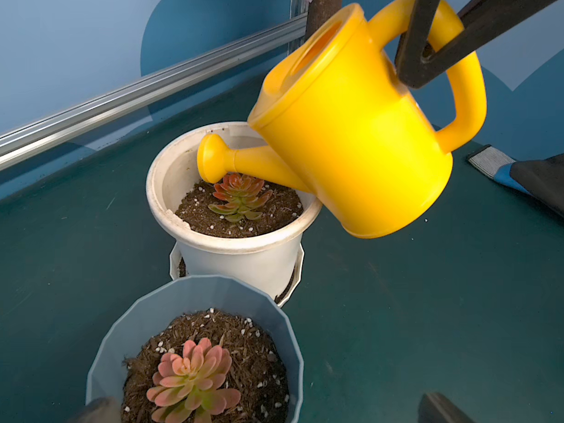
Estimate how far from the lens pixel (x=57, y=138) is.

I'd estimate 0.420 meters.

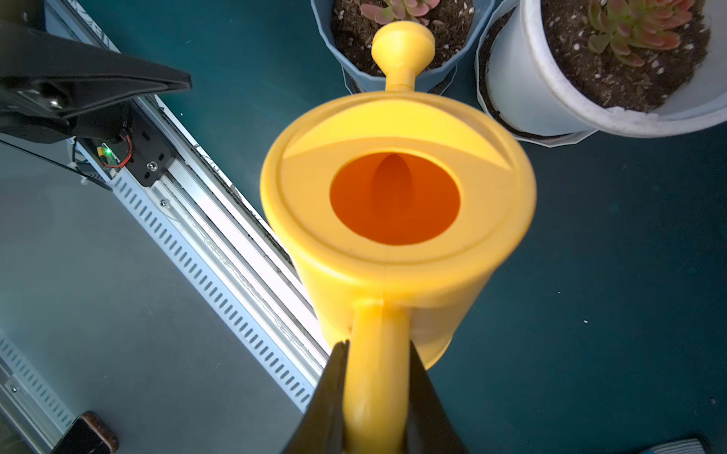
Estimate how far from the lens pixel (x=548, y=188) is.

I'd estimate 0.308 meters.

